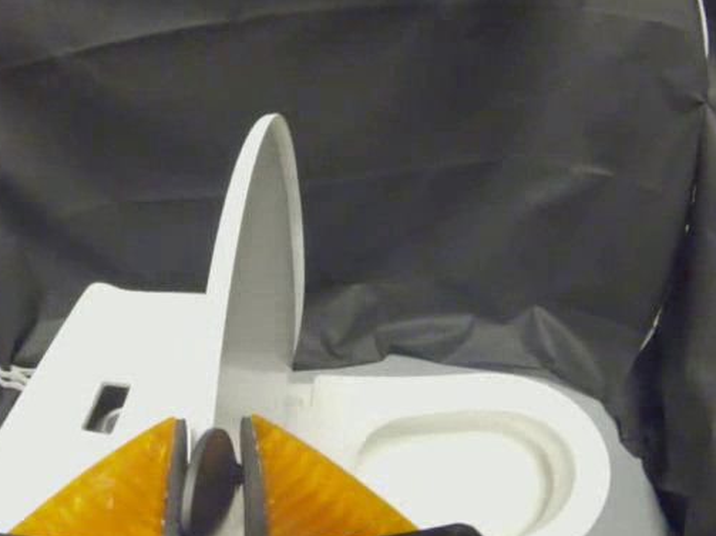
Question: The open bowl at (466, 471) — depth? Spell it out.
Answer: five hundred eighty-one millimetres

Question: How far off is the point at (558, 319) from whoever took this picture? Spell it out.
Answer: one thousand one hundred eighty-six millimetres

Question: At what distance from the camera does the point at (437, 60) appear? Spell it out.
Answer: seven hundred eighty-five millimetres

